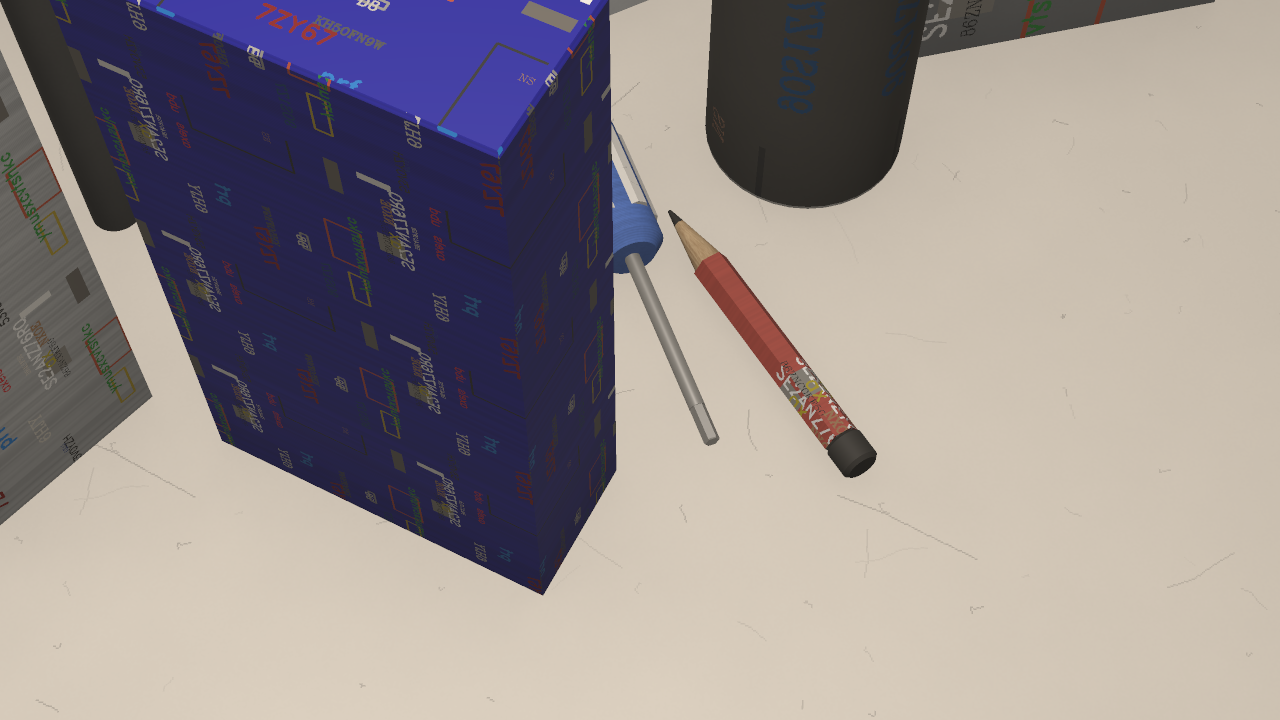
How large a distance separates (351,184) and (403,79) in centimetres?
3.0

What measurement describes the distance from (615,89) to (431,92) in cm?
22.5

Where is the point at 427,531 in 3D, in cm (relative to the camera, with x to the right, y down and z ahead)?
(-5.0, 4.1, 45.5)

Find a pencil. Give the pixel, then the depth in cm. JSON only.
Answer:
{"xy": [777, 354], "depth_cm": 47.6}

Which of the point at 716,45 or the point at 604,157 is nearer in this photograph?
the point at 604,157

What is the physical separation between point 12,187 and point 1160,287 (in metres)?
0.285

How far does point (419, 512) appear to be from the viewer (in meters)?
0.447

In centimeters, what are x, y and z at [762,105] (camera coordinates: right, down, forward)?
(3.0, -6.3, 47.4)

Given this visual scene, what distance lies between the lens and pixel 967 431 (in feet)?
1.561

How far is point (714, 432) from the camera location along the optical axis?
46.2 cm

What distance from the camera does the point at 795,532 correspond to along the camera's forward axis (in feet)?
1.514

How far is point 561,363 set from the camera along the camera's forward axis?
0.385 meters

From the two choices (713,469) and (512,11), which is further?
(713,469)

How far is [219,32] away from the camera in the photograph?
31.5 centimetres

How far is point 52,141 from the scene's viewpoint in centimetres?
52.0

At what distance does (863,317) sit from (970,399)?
3.5 centimetres

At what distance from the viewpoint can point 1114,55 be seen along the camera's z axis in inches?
21.13

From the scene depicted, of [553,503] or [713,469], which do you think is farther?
[713,469]
